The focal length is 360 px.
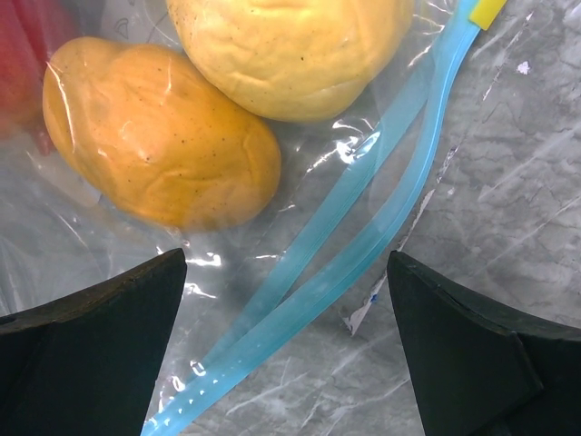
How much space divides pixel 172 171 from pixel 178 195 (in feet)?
0.033

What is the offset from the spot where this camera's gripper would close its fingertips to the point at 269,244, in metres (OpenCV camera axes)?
(-0.009, -0.004, 0.031)

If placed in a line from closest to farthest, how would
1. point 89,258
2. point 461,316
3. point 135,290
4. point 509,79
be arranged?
point 461,316 < point 135,290 < point 509,79 < point 89,258

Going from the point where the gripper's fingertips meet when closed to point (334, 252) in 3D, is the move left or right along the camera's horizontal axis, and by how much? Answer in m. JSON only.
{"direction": "right", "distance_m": 0.024}

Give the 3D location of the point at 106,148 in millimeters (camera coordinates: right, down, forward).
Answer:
(-63, -22, 118)

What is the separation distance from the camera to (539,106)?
6.23 inches

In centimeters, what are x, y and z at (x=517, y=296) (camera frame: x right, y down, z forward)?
(10.9, 4.0, 17.4)

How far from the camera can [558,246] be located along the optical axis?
16.8cm

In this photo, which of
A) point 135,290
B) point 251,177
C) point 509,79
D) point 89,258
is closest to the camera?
point 135,290

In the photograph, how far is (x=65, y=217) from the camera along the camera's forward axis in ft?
0.610

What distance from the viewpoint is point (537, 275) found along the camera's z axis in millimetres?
172

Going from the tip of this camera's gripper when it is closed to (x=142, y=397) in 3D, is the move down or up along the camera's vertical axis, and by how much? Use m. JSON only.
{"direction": "down", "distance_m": 0.039}

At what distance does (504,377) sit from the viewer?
0.066 m

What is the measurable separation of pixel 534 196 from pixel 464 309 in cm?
11.0

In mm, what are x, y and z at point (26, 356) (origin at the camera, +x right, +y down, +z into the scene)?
(-49, 26, 64)

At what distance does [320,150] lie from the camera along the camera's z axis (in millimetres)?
169

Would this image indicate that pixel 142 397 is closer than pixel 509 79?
Yes

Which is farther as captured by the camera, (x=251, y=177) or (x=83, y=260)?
(x=83, y=260)

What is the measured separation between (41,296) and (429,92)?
22.8 centimetres

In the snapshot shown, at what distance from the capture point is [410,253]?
0.574 feet

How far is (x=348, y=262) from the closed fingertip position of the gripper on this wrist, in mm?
42

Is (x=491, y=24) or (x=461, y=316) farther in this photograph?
(x=491, y=24)

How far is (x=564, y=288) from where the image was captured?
172 mm

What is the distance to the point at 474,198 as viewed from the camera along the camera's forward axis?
168 mm

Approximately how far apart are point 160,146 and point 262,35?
0.156 feet

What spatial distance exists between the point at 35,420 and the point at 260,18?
0.107 m

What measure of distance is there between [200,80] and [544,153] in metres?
0.152
